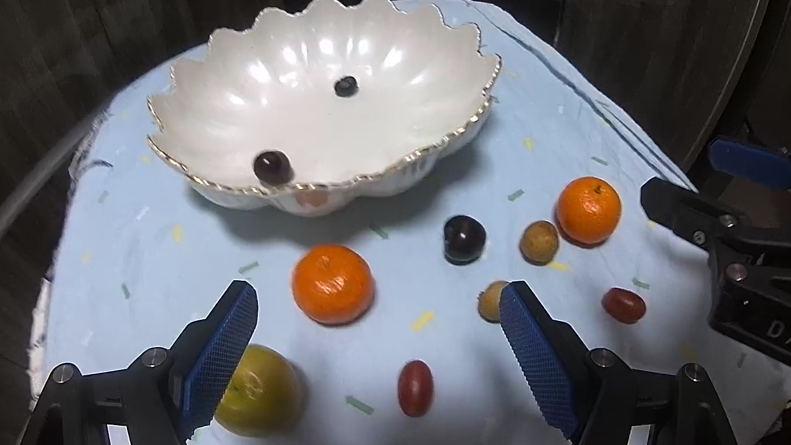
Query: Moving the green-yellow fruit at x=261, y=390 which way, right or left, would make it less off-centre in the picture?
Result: right
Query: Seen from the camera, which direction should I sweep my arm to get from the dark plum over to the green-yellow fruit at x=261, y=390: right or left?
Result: left
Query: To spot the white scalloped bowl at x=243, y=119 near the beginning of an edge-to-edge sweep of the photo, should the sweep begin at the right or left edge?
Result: left
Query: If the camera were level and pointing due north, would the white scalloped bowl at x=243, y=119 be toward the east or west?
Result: west
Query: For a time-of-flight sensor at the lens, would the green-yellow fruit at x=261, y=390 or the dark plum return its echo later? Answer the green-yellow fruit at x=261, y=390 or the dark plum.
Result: the dark plum
